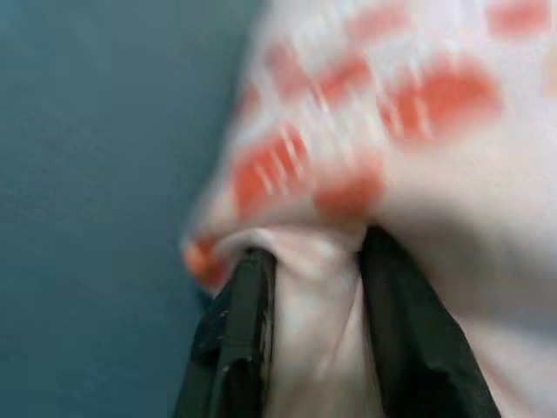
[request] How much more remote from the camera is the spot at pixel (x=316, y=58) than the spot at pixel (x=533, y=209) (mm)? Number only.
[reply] 70
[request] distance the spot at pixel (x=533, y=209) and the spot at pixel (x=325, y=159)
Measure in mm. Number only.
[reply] 45
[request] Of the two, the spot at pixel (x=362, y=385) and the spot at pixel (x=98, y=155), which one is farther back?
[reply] spot at pixel (x=98, y=155)
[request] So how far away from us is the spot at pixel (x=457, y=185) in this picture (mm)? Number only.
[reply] 75
